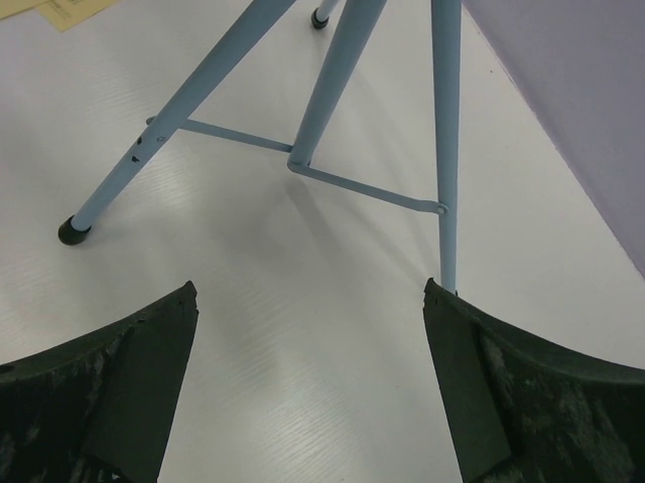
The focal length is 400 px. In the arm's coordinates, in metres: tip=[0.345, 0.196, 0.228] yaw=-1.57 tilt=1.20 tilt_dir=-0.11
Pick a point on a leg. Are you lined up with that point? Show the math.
Leg: pixel (155, 131)
Where the gripper would land if lowered straight down: (253, 338)
Error right in the image ≈ -0.076 m
Error up in the image ≈ 0.108 m
Image right, in the arm's axes = (cos(yaw), sin(yaw)) = (cos(-1.57), sin(-1.57)) = (0.001, -1.000)
Image up, in the arm's axes = (-sin(yaw), cos(yaw)) = (1.000, 0.001)
Move = error right × image right + error up × image up = -0.076 × (0.001, -1.000) + 0.108 × (1.000, 0.001) = (0.108, 0.076) m
Goal = tip + move = (0.345, 0.196) + (0.108, 0.076) = (0.453, 0.272) m
Length of the move = √(0.108² + 0.076²) = 0.132 m
Lined up (within 0.02 m)? 0.132 ≥ 0.02, so no
